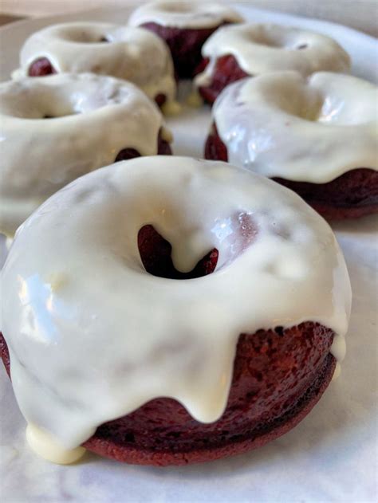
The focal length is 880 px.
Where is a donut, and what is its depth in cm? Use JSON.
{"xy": [101, 56], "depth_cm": 43.3}
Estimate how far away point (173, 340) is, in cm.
27.6
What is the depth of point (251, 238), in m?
0.30
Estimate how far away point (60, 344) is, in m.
0.28
